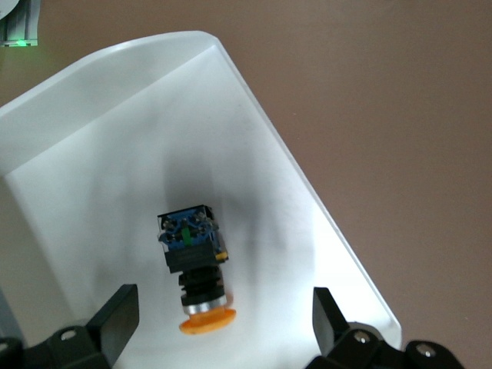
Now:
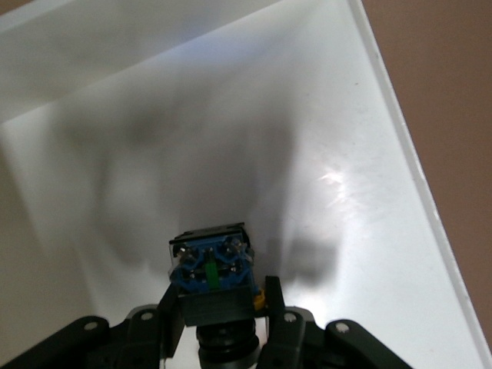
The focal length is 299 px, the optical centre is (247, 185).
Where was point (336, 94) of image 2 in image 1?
[228, 114]
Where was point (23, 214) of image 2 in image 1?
[26, 232]
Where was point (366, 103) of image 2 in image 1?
[248, 116]
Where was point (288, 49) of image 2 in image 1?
[193, 91]
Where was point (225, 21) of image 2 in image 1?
[150, 81]
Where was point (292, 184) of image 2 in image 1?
[209, 177]
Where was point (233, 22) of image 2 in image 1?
[156, 81]
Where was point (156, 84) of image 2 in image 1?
[111, 128]
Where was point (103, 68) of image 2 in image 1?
[74, 122]
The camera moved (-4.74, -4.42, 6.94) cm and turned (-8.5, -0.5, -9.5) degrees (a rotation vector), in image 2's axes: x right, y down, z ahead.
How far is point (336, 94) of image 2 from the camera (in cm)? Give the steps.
Match in image 1: (228, 114)
Lens distortion: small
Without the rotation = (228, 114) rotated by (8.5, 0.5, 9.5) degrees = (246, 63)
Disparity in x = 246 - 336 = -90 px
Pixels from centre = 246 - 247 = -1 px
Depth = (focal length · move right - pixels from centre · move ahead) / disparity = (299 · (-4.74) - (-1) · 6.94) / (-90) = (-1417.26 - (-6.94)) / (-90) = -1410.32 / (-90) = 15.7 cm
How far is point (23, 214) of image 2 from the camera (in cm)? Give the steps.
Match in image 1: (26, 232)
Lens distortion: small
Without the rotation = (26, 232) rotated by (8.5, 0.5, 9.5) degrees = (30, 151)
Disparity in y = 151 - 214 = -63 px
Pixels from centre = 151 - 185 = -34 px
Depth = (focal length · move down - pixels from centre · move ahead) / disparity = (299 · (-4.42) - (-34) · 6.94) / (-63) = (-1321.58 - (-235.96)) / (-63) = -1085.62 / (-63) = 17.2 cm
